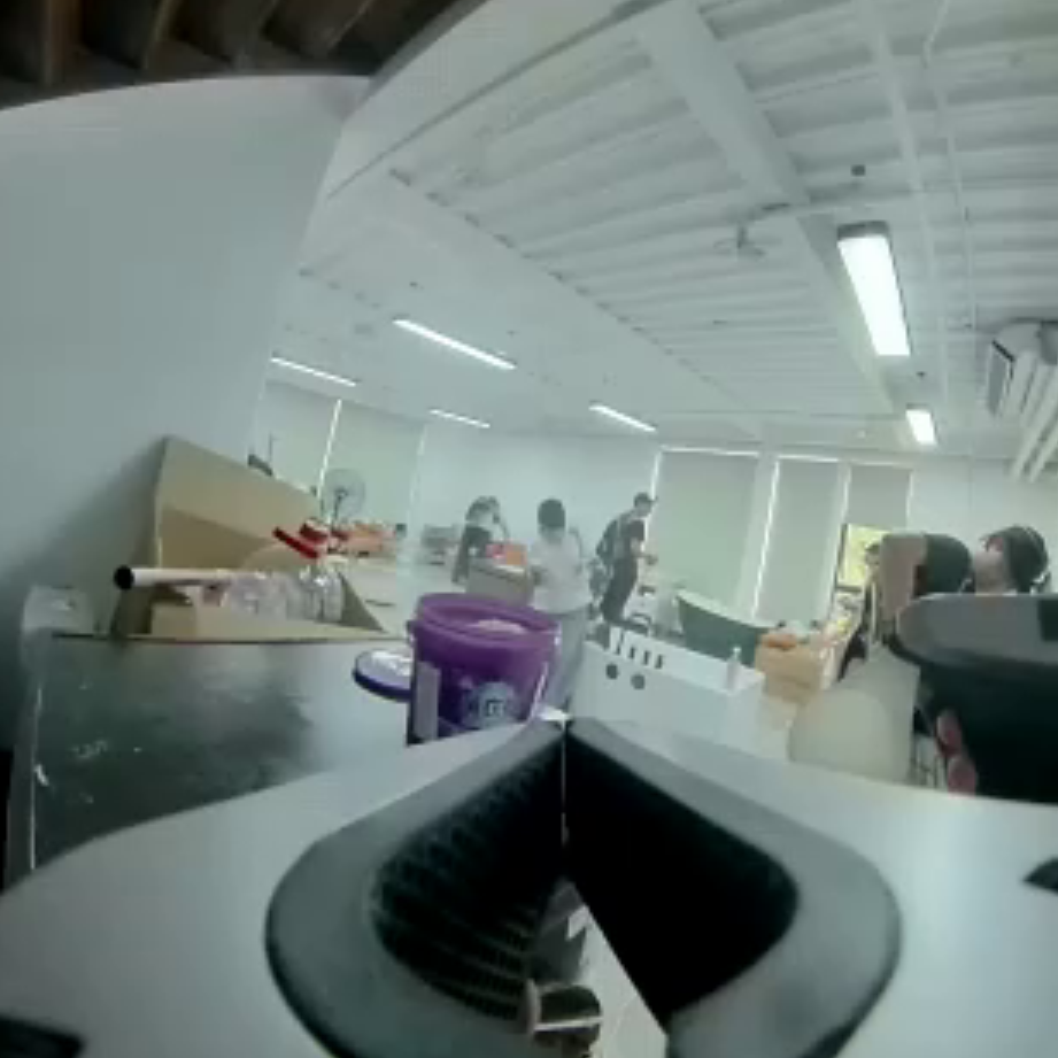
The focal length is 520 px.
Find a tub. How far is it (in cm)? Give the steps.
Location: (484, 666)
Endpoints: (415, 668), (549, 668)
Apparent size = 549 - 415 = 134 px
True size ≈ 13.8 cm
Depth = focal length · true size / apparent size = 520 · 13.8 / 134 = 53.6 cm
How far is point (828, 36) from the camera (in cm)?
117.8
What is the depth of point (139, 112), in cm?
105.5
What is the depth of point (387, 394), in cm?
527.9
